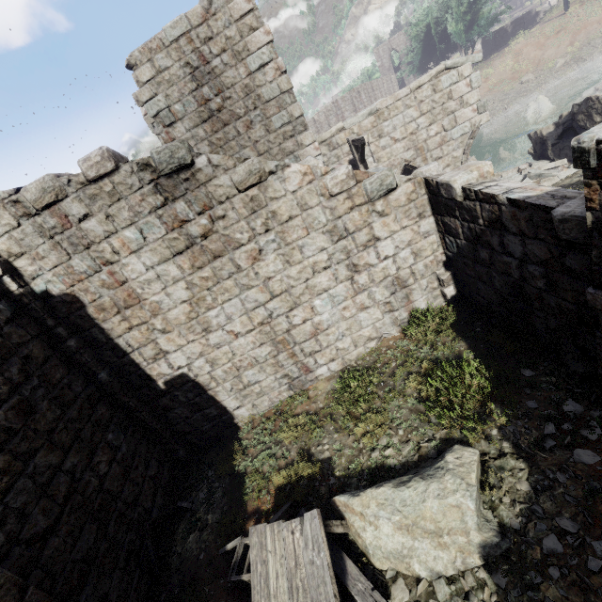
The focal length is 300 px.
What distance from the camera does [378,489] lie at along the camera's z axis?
468cm

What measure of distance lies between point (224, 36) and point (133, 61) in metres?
2.85

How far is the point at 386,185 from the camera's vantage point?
6.52 metres

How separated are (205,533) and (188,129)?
36.9 feet

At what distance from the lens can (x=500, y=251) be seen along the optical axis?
5371 mm

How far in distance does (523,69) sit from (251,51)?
1502 inches

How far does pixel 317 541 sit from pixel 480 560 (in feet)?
6.71

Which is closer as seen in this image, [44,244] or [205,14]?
[44,244]

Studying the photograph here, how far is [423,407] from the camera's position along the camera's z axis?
19.5 feet

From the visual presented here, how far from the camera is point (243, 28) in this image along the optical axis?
8.77m

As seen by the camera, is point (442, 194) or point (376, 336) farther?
point (376, 336)

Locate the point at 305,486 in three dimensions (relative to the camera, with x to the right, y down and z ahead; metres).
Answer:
(0.08, 3.59, 5.82)

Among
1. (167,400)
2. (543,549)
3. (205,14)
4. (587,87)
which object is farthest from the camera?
(587,87)

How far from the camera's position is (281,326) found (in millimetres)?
7438

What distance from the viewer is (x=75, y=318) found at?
21.9 ft

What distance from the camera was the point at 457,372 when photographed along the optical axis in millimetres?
6117

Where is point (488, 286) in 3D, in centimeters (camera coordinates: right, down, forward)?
(393, -31, 631)

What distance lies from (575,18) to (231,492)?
49.2 meters

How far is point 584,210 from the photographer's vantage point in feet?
11.6

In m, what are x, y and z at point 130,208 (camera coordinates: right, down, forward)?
(-3.41, -1.85, 6.00)

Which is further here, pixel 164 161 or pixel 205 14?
pixel 205 14

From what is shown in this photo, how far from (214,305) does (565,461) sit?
262 inches

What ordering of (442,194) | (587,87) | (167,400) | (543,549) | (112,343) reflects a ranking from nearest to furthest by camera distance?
(543,549) < (442,194) < (112,343) < (167,400) < (587,87)
